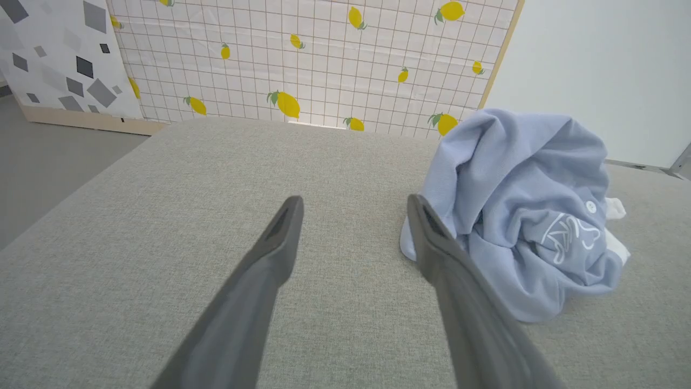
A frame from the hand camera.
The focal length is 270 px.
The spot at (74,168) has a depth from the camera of eight hundred forty-six millimetres.
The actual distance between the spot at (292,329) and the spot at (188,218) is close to one hundred fifty-two millimetres.
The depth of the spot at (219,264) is two hundred fifteen millimetres.
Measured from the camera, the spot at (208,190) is two hundred eighty-seven millimetres away.
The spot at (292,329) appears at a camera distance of one hundred eighty-four millimetres.
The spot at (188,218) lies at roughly two hundred fifty-three millimetres from the camera.
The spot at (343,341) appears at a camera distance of one hundred eighty-one millimetres.
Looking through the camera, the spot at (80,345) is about one hundred sixty-two millimetres away.
